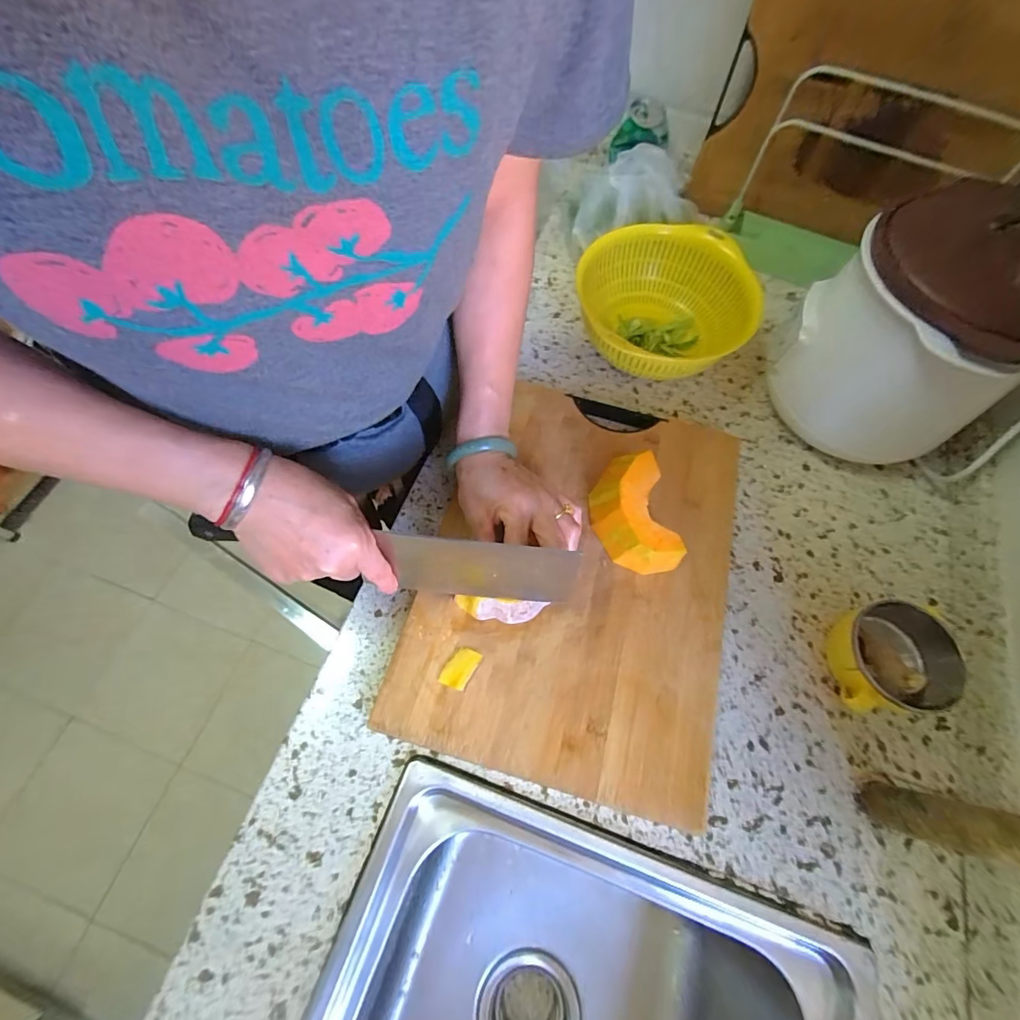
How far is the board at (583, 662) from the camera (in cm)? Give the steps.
Edge pixels: (666, 420), (546, 788)
True span ~ 39.7 cm
Apparent span = sqrt((666 - 546)**2 + (788 - 420)**2) = 387 px
Focal length ~ 460 px
Depth = focal length * true span / apparent span = 460 * 39.7 / 387 = 47.2 cm
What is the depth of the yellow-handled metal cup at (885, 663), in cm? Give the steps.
Edge pixels: (824, 656), (962, 656)
True span ~ 13.2 cm
Apparent span = 962 - 824 = 138 px
Depth = focal length * true span / apparent span = 460 * 13.2 / 138 = 44.0 cm
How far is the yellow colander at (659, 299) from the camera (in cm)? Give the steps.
Edge pixels: (576, 296), (764, 296)
True span ~ 23.4 cm
Apparent span = 764 - 576 = 188 px
Depth = focal length * true span / apparent span = 460 * 23.4 / 188 = 57.3 cm
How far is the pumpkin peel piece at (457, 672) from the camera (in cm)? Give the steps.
Edge pixels: (472, 649), (447, 688)
True span ~ 4.2 cm
Apparent span = sqrt((472 - 447)**2 + (688 - 649)**2) = 46 px
Depth = focal length * true span / apparent span = 460 * 4.2 / 46 = 42.0 cm
